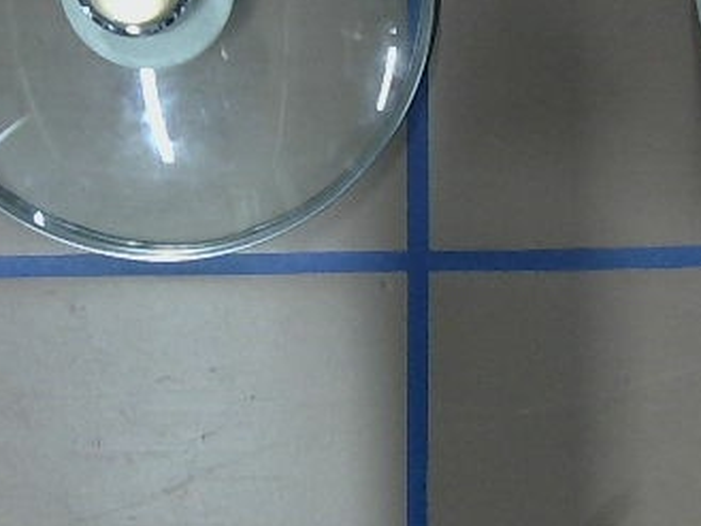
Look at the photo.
| point column 378, row 505 depth (from camera) (meters) | 0.470 |
| point column 297, row 188 distance from lens (meters) | 0.441 |
| point column 636, row 165 camera distance (meters) | 0.439 |
| estimated depth of point column 118, row 360 (meters) | 0.456 |
